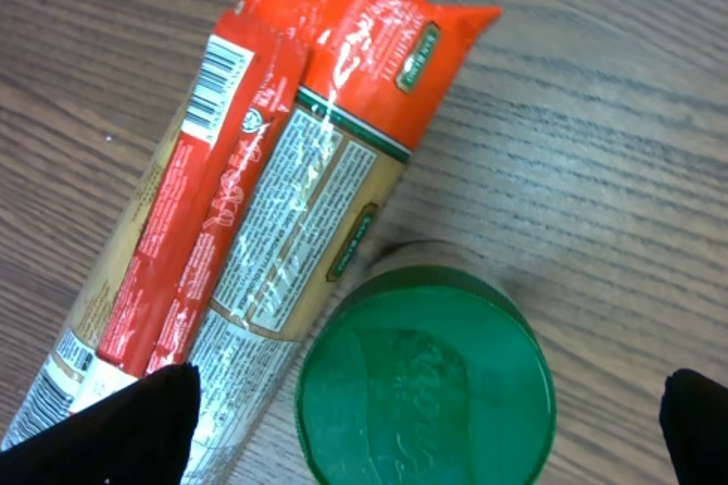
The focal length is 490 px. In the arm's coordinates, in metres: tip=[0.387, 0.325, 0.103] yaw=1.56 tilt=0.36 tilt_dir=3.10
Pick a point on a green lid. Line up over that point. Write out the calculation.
Green lid: at (428, 403)
Going straight down, the gripper lands at: (431, 355)
Offset right in the image ≈ 0.000 m
Offset up in the image ≈ -0.012 m
Image right, in the arm's axes = (cos(yaw), sin(yaw)) = (cos(1.56), sin(1.56)) = (0.011, 1.000)
Image up, in the arm's axes = (-sin(yaw), cos(yaw)) = (-1.000, 0.011)
Move = offset right * image right + offset up * image up = 0.000 * (0.011, 1.000) + (-0.012) * (-1.000, 0.011) = (0.012, 0.000) m
Goal = tip + move = (0.387, 0.325) + (0.012, 0.000) = (0.399, 0.325) m
Length of the move = sqrt(0.012^2 + 0.000^2) = 0.012 m
Lined up already (within 0.02 m)? 0.012 < 0.02, so yes
